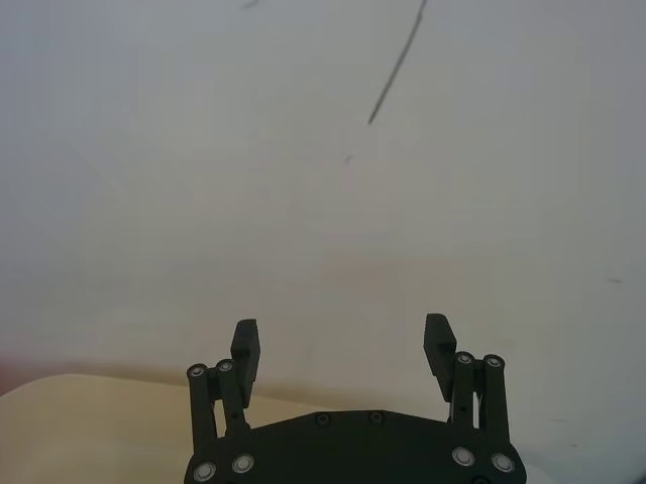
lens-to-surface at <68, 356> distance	298 mm.
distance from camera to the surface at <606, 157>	232 mm.
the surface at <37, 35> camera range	184 mm.
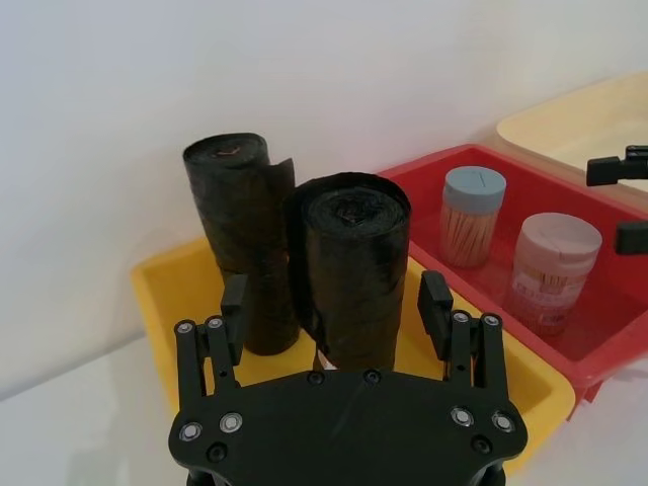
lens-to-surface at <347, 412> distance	106 mm.
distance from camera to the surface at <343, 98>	355 mm.
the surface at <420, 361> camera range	287 mm.
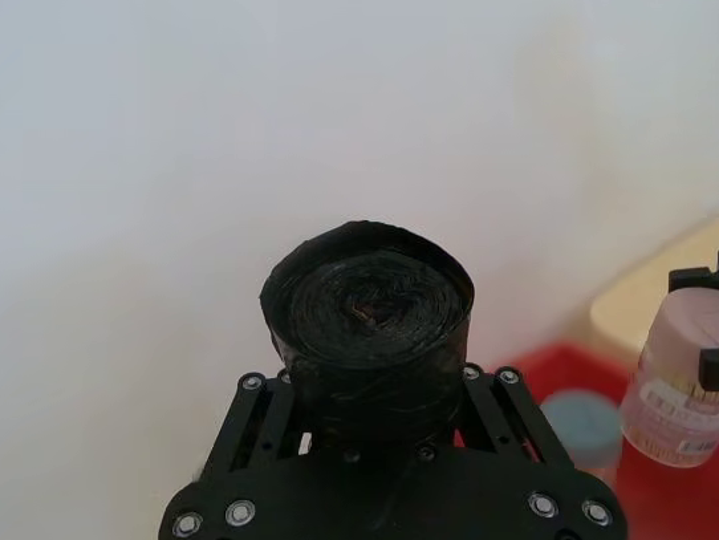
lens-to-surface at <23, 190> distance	209 mm.
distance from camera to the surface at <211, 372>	279 mm.
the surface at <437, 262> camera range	138 mm.
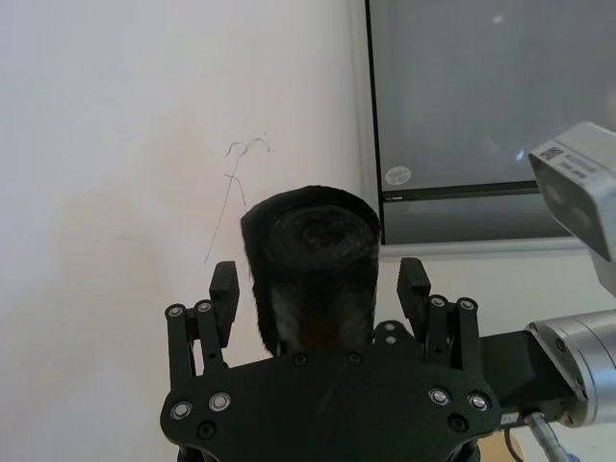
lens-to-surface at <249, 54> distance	369 mm.
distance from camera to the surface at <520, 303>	749 mm.
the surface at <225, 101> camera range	328 mm.
